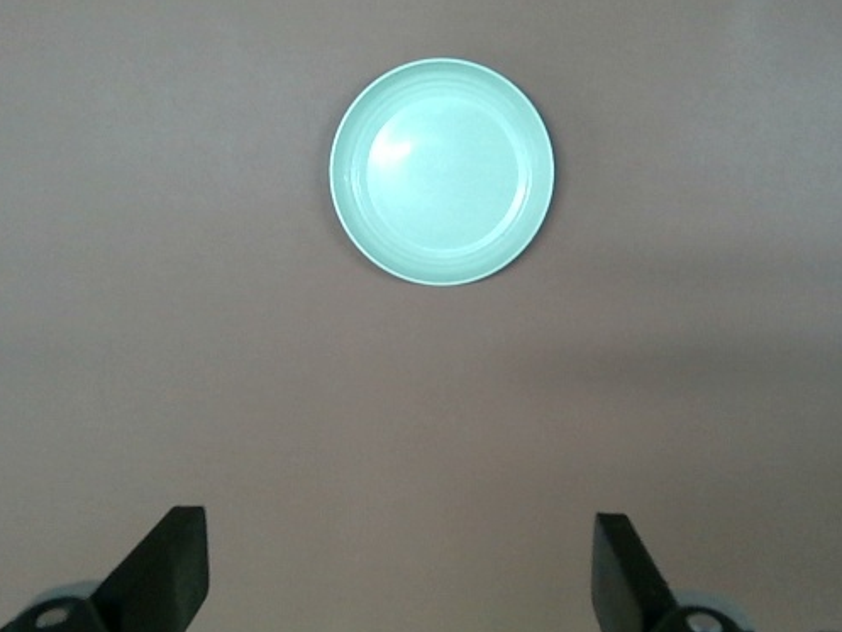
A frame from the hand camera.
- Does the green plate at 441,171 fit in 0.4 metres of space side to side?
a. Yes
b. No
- a
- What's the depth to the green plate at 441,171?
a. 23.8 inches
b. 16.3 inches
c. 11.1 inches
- a
